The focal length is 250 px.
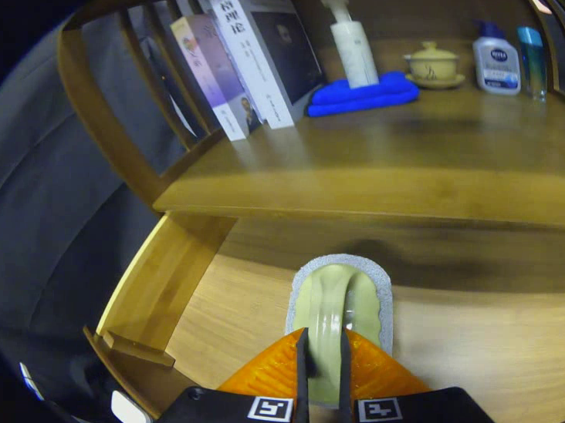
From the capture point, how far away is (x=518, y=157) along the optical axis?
0.12 meters

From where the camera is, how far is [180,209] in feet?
0.85

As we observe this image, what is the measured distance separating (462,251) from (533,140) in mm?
148

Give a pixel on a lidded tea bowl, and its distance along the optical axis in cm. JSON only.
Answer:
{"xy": [434, 64], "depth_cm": 22.5}

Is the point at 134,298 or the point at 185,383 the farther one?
the point at 134,298

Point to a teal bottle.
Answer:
(531, 59)

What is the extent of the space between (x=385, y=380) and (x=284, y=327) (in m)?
0.17

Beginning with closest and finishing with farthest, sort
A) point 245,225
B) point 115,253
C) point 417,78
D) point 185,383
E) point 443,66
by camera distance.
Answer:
point 185,383 → point 443,66 → point 417,78 → point 245,225 → point 115,253

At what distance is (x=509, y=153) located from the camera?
0.13 m

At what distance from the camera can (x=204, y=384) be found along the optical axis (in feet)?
0.66

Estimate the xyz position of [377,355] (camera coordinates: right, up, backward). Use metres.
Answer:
(0.041, -0.077, -0.093)

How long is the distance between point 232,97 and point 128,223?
26.77 inches

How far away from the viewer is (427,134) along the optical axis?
18.4 cm

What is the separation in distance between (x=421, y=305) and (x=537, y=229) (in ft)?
0.44

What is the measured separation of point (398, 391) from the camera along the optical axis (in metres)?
0.06

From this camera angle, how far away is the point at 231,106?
29.3cm

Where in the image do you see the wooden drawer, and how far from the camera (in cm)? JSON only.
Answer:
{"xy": [510, 344], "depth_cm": 11.2}

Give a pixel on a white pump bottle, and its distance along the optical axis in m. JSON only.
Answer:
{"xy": [353, 45], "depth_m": 0.248}

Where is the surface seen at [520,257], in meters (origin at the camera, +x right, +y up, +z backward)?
(0.230, -0.047, -0.161)

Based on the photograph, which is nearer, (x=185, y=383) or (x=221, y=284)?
(x=185, y=383)

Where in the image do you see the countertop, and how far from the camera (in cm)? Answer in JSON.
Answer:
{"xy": [417, 152], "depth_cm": 16.9}

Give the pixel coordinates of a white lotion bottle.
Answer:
[496, 59]

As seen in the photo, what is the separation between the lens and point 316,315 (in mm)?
131
